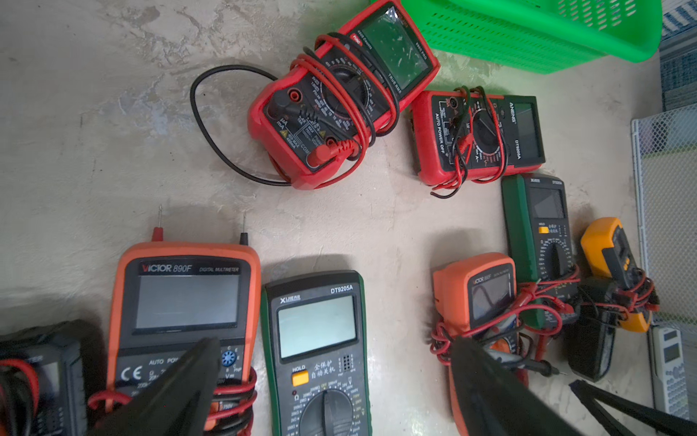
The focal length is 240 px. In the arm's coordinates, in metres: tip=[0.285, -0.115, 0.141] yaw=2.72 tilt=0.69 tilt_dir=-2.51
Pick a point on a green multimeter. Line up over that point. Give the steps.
Green multimeter: at (313, 306)
Where the gripper would land: (288, 297)
Offset right in the picture ~ 0.020 m
Offset up in the picture ~ -0.008 m
Picture right, in the arm's axes = (cos(yaw), sin(yaw)) = (cos(2.72), sin(2.72)) = (-0.912, 0.409)
Picture up, in the arm's axes = (-sin(yaw), cos(yaw)) = (-0.409, -0.912)
Move = offset right * picture right + offset up * picture up = 0.020 * (-0.912, 0.409) + (-0.008) * (-0.409, -0.912) = (-0.015, 0.015) m
Goal = tip + move = (0.285, -0.115) + (-0.015, 0.015) = (0.270, -0.100) m
Length of the move = sqrt((-0.015)**2 + 0.015**2) = 0.021 m
Lined up before moving (within 0.02 m)? 0.021 >= 0.02, so no
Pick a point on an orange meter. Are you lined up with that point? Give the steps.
Orange meter: at (187, 289)
Where the gripper would land: (288, 297)
Offset right in the picture ~ -0.065 m
Offset up in the picture ~ 0.013 m
Picture right, in the arm's axes = (cos(yaw), sin(yaw)) = (cos(2.72), sin(2.72)) = (-0.912, 0.409)
Picture up, in the arm's axes = (-sin(yaw), cos(yaw)) = (-0.409, -0.912)
Move = offset right * picture right + offset up * picture up = -0.065 * (-0.912, 0.409) + 0.013 * (-0.409, -0.912) = (0.054, -0.038) m
Goal = tip + move = (0.285, -0.115) + (0.054, -0.038) = (0.339, -0.153) m
Length of the move = sqrt(0.054**2 + (-0.038)**2) = 0.066 m
Lined up (within 0.02 m)? 0.066 >= 0.02, so no
